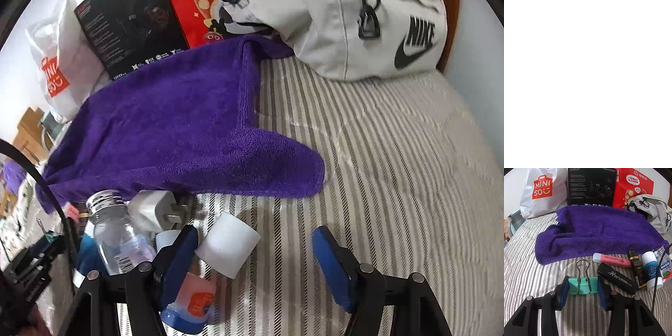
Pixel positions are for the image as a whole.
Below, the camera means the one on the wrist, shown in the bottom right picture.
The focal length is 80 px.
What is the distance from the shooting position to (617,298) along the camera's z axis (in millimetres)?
66

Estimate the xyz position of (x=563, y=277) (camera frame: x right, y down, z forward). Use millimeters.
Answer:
(-41, 42, 124)

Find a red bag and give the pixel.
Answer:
(633,187)

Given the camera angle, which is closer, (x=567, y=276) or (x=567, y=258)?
(x=567, y=276)

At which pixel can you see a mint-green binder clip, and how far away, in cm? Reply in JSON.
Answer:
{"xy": [583, 286], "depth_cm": 10.8}

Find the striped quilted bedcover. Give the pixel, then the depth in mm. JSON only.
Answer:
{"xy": [519, 271], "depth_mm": 119}

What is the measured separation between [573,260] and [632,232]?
0.674ft

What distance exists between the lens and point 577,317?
0.268 ft

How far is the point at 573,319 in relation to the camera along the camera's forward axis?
0.080 m

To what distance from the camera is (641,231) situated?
0.785 ft

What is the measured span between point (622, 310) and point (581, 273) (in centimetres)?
9.3

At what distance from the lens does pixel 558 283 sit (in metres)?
0.116

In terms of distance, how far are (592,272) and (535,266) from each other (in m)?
0.113

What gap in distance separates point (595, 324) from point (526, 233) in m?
0.310

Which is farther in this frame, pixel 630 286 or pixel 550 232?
pixel 550 232

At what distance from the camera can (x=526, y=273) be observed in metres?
0.119

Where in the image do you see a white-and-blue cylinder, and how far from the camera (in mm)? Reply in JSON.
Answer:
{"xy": [650, 270], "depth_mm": 111}

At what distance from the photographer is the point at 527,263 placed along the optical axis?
134mm

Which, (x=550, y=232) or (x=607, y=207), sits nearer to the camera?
(x=550, y=232)

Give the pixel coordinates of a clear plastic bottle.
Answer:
(664,266)

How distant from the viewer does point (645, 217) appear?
300 millimetres

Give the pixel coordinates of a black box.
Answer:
(592,187)

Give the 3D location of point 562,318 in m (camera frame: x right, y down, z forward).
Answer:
(-0.035, 0.094, 0.079)
